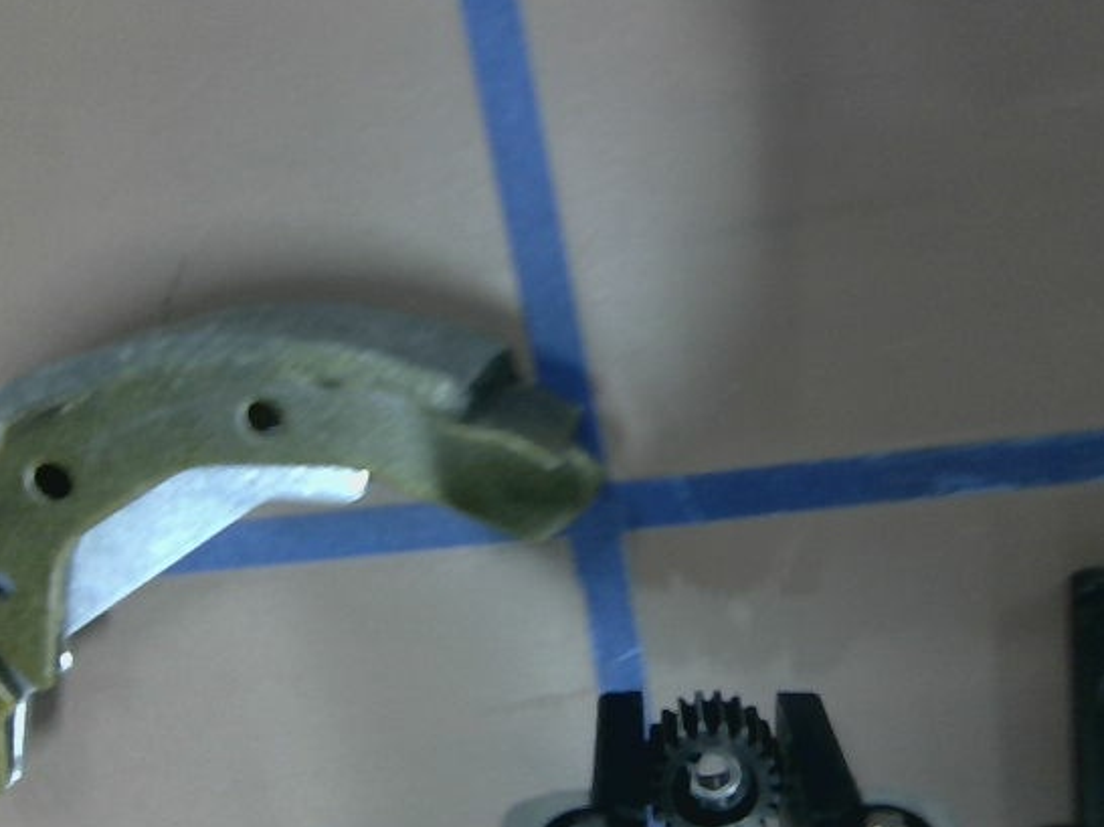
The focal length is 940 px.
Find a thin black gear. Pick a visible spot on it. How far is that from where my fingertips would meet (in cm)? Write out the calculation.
Where the fingertips would meet: pixel (709, 750), depth ≈ 16.0 cm
Thin black gear: pixel (718, 724), depth ≈ 14.4 cm
Forward = object depth - fingertip depth = 14.4 - 16.0 = -1.6 cm
Right of the fingertips ≈ 0.0 cm
Down from the fingertips ≈ -1.0 cm
Straight-line distance = √(forward² + right² + down²) = √((-1.6)² + 0.0² + (-1.0)²) = 1.9 cm
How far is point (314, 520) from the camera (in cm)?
18.4
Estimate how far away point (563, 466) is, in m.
0.154
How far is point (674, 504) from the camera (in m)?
0.179
